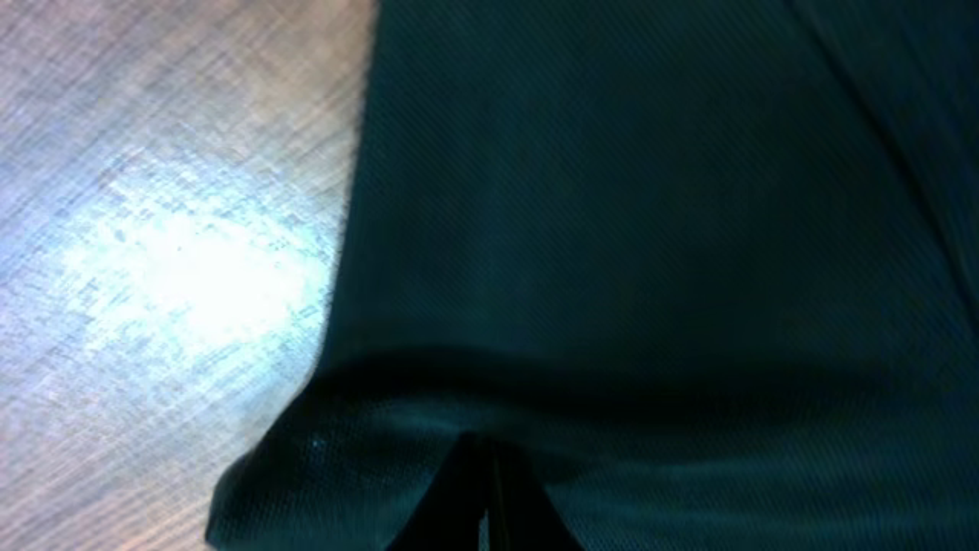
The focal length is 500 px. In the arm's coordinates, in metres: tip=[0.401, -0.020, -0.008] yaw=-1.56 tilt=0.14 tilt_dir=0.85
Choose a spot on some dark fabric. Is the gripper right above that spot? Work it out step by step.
Dark fabric: at (658, 280)
Where the gripper would land: (486, 441)
Error right in the image ≈ 0.029 m
Error up in the image ≈ 0.036 m
Image right, in the arm's axes = (cos(yaw), sin(yaw)) = (cos(-1.56), sin(-1.56)) = (0.011, -1.000)
Image up, in the arm's axes = (-sin(yaw), cos(yaw)) = (1.000, 0.011)
Move = error right × image right + error up × image up = 0.029 × (0.011, -1.000) + 0.036 × (1.000, 0.011) = (0.036, -0.029) m
Goal = tip + move = (0.401, -0.020) + (0.036, -0.029) = (0.437, -0.049) m
Length of the move = √(0.036² + (-0.029)²) = 0.046 m
Lined up (within 0.02 m)? 0.046 ≥ 0.02, so no
